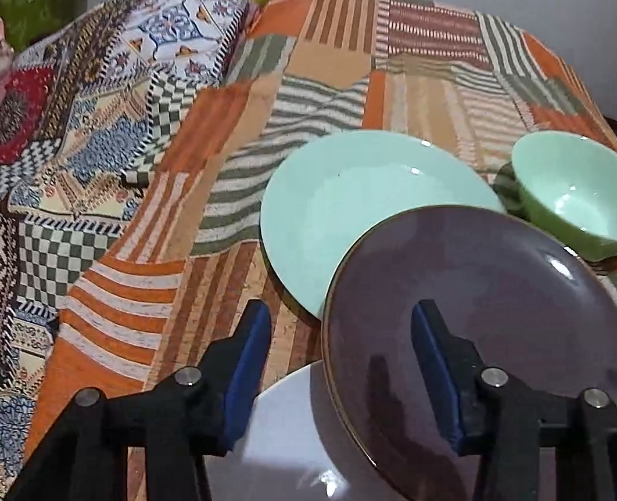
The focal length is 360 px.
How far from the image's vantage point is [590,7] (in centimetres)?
100.2

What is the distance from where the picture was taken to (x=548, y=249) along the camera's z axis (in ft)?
0.637

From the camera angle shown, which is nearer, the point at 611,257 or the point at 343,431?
the point at 343,431

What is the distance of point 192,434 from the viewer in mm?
68

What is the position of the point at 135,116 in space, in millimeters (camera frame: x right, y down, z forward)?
(-237, -173, 416)

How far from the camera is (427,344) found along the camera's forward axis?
0.097m

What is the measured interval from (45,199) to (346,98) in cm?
37.6

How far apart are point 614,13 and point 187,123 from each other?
2062mm

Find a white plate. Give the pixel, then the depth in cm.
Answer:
(296, 469), 14.4 cm

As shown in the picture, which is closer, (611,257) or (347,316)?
(347,316)

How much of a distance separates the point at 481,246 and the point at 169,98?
1.324 ft

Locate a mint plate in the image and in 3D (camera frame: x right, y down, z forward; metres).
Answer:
(366,202), at (0.042, -0.035, 0.258)

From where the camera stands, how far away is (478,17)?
0.531 meters

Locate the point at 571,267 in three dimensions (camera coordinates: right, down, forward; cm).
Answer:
(16.9, 1.5, 18.7)

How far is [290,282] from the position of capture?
0.199m

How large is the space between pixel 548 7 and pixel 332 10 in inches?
52.70

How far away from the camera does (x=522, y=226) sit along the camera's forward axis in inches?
7.94

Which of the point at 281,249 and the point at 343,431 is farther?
the point at 281,249

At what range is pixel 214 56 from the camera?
0.478 metres
